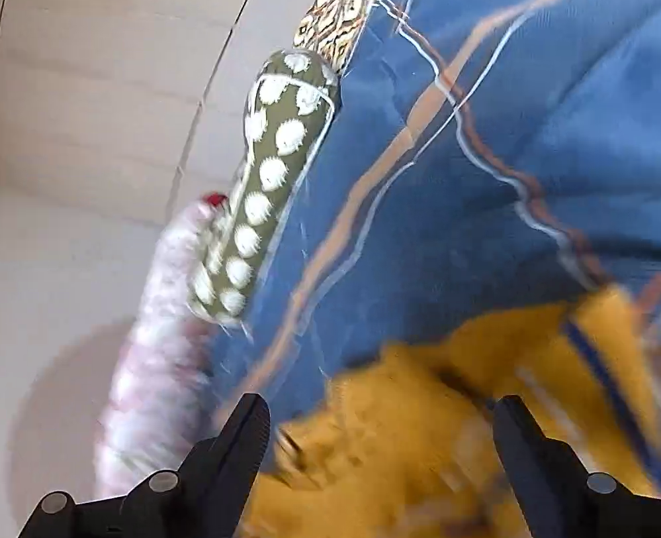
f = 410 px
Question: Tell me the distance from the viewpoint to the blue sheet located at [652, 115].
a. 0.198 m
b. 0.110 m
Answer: b

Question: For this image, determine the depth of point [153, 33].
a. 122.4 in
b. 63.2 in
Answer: b

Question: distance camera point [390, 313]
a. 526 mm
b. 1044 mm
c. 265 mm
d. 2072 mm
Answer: c

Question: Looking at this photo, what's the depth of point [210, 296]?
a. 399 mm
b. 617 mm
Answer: b

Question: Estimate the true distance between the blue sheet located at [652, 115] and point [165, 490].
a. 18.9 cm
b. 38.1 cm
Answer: a

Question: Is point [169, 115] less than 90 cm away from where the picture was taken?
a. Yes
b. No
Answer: b

